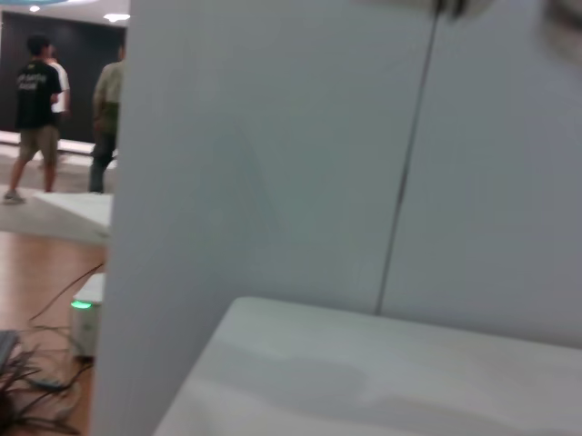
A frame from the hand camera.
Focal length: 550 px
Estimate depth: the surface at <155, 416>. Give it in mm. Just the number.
823
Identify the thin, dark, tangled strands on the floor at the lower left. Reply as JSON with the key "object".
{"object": "cables"}
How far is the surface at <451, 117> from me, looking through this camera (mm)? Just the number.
707
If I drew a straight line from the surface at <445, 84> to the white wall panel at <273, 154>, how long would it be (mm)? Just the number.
237
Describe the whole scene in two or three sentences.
A plain, pale partition and a white surface fill most of this blurry, tilted indoor view. On the left, past the edge of the partition, people stand in the background near a dark wall. Closer on that side, cables lie tangled on a brownish floor beside a pale box with a glowing green light.
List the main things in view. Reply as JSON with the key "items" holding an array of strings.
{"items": ["pale partition", "white surface", "people", "dark wall", "cables", "pale box with a green light", "brownish floor", "ceiling light"]}
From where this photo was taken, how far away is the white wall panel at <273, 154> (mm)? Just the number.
731
